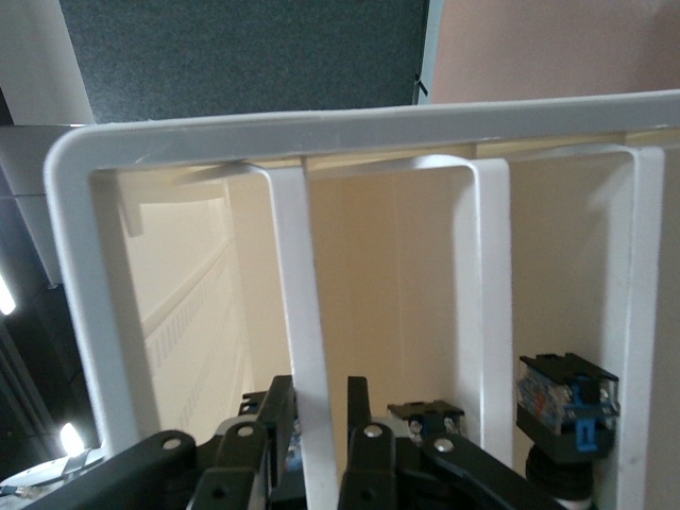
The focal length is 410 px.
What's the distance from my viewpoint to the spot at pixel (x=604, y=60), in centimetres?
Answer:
Roughly 28.2 cm.
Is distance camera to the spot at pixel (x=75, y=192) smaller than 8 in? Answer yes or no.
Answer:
Yes
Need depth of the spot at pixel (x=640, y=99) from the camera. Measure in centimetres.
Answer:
It's roughly 14.5 cm from the lens.
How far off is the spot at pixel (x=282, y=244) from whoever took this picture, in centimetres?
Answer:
It's 12.9 cm away.
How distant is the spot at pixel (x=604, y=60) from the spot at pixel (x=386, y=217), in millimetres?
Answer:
Looks like 184 mm.
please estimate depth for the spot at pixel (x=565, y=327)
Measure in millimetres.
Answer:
Roughly 204 mm.
